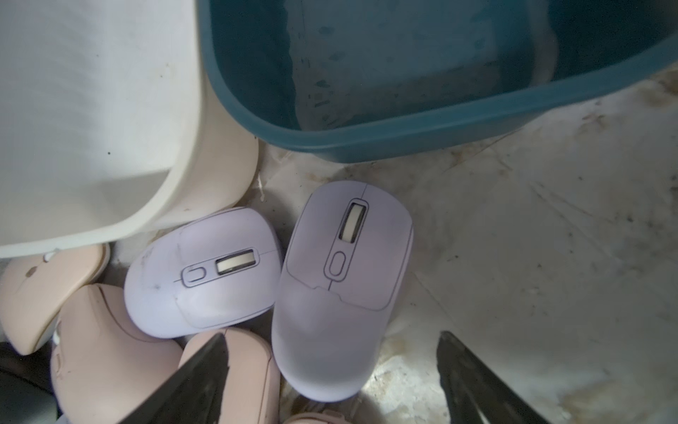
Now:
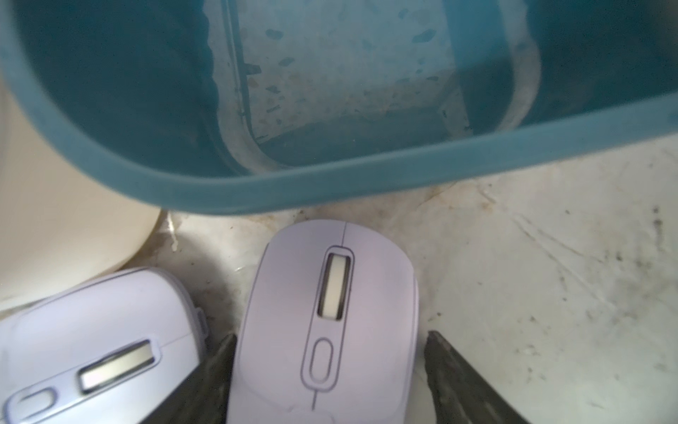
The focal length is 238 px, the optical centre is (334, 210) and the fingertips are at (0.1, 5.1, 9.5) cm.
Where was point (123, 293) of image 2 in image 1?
[237, 220]
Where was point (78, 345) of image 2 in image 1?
[215, 247]
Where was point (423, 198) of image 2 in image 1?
[448, 165]
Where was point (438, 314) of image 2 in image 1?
[455, 257]
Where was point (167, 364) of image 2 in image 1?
[263, 266]
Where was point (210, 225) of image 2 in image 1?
[286, 184]
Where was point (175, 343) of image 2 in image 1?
[267, 254]
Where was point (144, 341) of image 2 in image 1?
[249, 250]
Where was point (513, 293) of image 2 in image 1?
[523, 244]
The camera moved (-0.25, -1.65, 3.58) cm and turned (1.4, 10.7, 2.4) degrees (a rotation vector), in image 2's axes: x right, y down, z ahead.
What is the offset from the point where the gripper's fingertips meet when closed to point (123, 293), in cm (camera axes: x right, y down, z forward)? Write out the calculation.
In image 1: (237, 220)
Lens distortion: small
Without the rotation = (237, 220) rotated by (-1.4, -10.7, -2.4) degrees = (181, 233)
Shift in y = 233 − 293 = -60 px
Pixels from centre = 233 − 210 = 23 px
Depth = (focal length × move down − pixels from centre × move ahead) / shift = (238 × (-1.65) − 23 × 3.58) / (-60) = (-392.7 − 82.34) / (-60) = -475.04 / (-60) = 7.9 cm
Right of the camera ≈ -7.0 cm
Down from the camera ≈ 2.6 cm
Offset = (right, down, depth) − fingertips = (-7.0, 2.6, 7.9) − (0.1, 5.1, 9.5) = (-7.1, -2.5, -1.6) cm
If I closed now, would that point be between the fingertips? no
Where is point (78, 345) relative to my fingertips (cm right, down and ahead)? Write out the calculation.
In image 1: (215, 247)
Lens distortion: small
Without the rotation = (215, 247) rotated by (-1.4, -10.7, -2.4) degrees = (154, 265)
Shift in y = 265 − 345 = -80 px
Pixels from centre = 265 − 210 = 55 px
Depth = (focal length × move down − pixels from centre × move ahead) / shift = (238 × (-1.65) − 55 × 3.58) / (-80) = (-392.7 − 196.9) / (-80) = -589.6 / (-80) = 7.4 cm
Right of the camera ≈ -8.0 cm
Down from the camera ≈ 3.9 cm
Offset = (right, down, depth) − fingertips = (-8.0, 3.9, 7.4) − (0.1, 5.1, 9.5) = (-8.1, -1.2, -2.1) cm
If I closed now, would that point be between the fingertips? no
